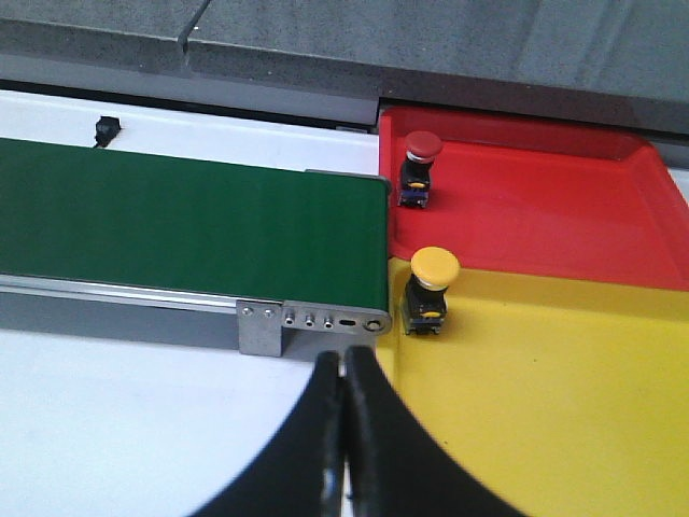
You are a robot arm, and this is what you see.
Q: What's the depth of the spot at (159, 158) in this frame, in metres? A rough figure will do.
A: Somewhere near 0.47 metres.
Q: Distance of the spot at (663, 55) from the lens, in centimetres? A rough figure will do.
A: The camera is 66 centimetres from the spot at (663, 55).
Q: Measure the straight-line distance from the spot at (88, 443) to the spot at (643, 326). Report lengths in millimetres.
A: Just about 461 millimetres.
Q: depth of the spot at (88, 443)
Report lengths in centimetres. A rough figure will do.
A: That's 37 centimetres.
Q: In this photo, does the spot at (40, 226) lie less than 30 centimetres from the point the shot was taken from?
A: nope
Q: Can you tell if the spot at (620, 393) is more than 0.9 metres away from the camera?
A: nope
